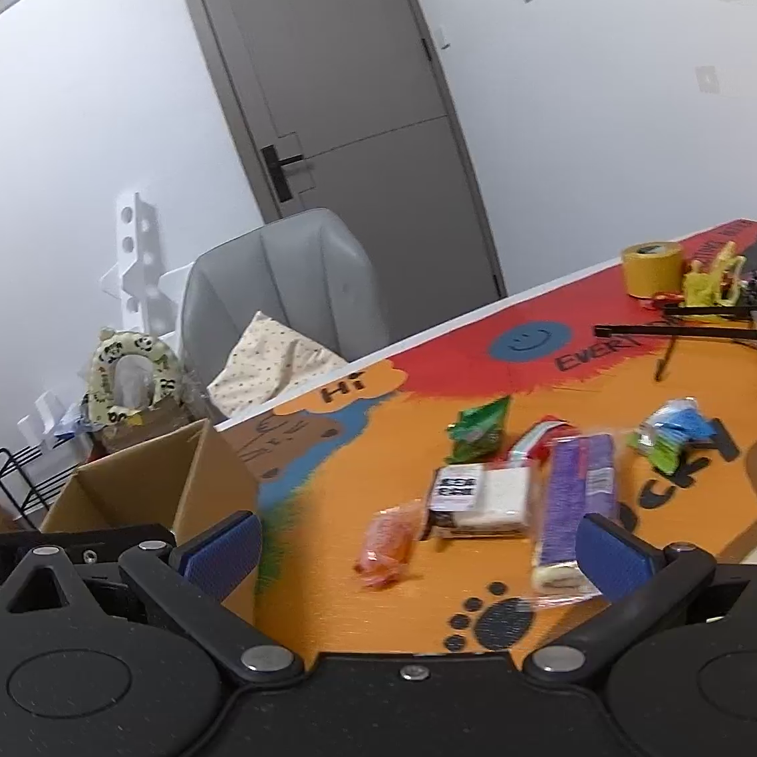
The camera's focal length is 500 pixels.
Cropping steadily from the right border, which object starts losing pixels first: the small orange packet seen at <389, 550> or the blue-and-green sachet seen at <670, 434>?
The blue-and-green sachet
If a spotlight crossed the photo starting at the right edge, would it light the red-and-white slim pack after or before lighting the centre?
Before
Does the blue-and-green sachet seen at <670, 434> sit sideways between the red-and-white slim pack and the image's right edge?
Yes
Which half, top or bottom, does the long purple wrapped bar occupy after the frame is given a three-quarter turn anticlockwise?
Bottom
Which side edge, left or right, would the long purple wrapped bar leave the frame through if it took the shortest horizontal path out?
Right
